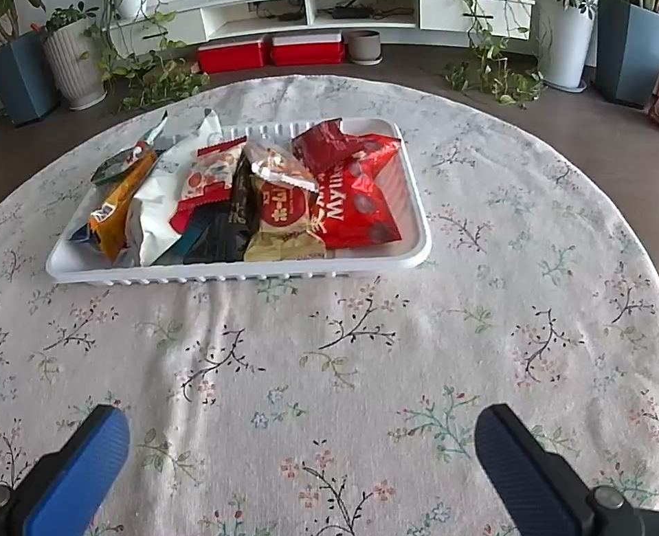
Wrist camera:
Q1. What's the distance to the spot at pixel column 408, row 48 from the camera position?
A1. 199.4 cm

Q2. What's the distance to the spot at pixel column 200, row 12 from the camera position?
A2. 165.2 cm

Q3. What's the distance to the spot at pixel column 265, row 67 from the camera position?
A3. 195.6 cm

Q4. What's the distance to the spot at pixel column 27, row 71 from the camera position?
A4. 172.5 cm

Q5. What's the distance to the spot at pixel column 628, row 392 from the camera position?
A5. 20.0 cm

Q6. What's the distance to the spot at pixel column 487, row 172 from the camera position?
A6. 36.5 cm

